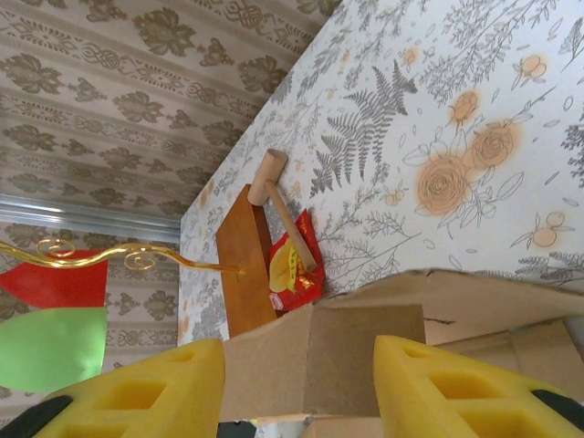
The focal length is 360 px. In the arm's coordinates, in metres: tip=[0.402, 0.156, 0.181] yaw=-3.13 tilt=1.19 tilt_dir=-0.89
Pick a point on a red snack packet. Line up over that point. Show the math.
Red snack packet: pixel (295, 287)
Where the gripper would land: (577, 351)
Offset right in the picture ≈ -0.211 m
Offset up in the picture ≈ 0.064 m
Picture right, in the arm's axes = (cos(yaw), sin(yaw)) = (cos(-3.13), sin(-3.13)) = (-1.000, -0.012)
Picture up, in the arm's axes = (-sin(yaw), cos(yaw)) = (0.012, -1.000)
Move = offset right · picture right + offset up · picture up = -0.211 · (-1.000, -0.012) + 0.064 · (0.012, -1.000) = (0.212, -0.061) m
New position = tip + move = (0.402, 0.156) + (0.212, -0.061) = (0.614, 0.095) m
Distance to move = √(0.212² + (-0.061)²) = 0.221 m
Lined up already (within 0.02 m)? 0.221 ≥ 0.02, so no
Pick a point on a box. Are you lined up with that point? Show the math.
Box: pixel (303, 365)
Where the gripper would land: (577, 351)
Offset right in the picture ≈ -0.020 m
Offset up in the picture ≈ -0.004 m
Picture right, in the arm's axes = (cos(yaw), sin(yaw)) = (cos(-3.13), sin(-3.13)) = (-1.000, -0.012)
Picture up, in the arm's axes = (-sin(yaw), cos(yaw)) = (0.012, -1.000)
Move = offset right · picture right + offset up · picture up = -0.020 · (-1.000, -0.012) + (-0.004) · (0.012, -1.000) = (0.020, 0.004) m
New position = tip + move = (0.402, 0.156) + (0.020, 0.004) = (0.422, 0.160) m
Distance to move = √(0.020² + 0.004²) = 0.02040 m
Lined up (within 0.02 m)? 0.02040 ≥ 0.02, so no
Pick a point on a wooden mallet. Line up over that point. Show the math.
Wooden mallet: pixel (262, 189)
Where the gripper would land: (577, 351)
Offset right in the picture ≈ -0.280 m
Offset up in the picture ≈ 0.201 m
Picture right, in the arm's axes = (cos(yaw), sin(yaw)) = (cos(-3.13), sin(-3.13)) = (-1.000, -0.012)
Picture up, in the arm's axes = (-sin(yaw), cos(yaw)) = (0.012, -1.000)
Move = offset right · picture right + offset up · picture up = -0.280 · (-1.000, -0.012) + 0.201 · (0.012, -1.000) = (0.282, -0.198) m
New position = tip + move = (0.402, 0.156) + (0.282, -0.198) = (0.684, -0.042) m
Distance to move = √(0.282² + (-0.198)²) = 0.345 m
Lined up already (within 0.02 m)? 0.345 ≥ 0.02, so no
